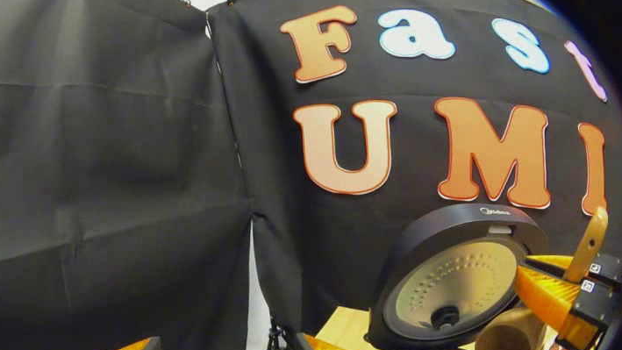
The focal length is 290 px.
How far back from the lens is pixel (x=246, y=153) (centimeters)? approximately 101.9cm
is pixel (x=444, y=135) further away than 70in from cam no
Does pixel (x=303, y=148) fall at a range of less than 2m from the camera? yes
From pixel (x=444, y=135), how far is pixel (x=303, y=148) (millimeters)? approximately 472mm
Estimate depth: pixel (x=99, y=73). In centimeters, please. approximately 49.8cm
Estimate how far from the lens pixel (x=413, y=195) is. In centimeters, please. approximately 79.7cm
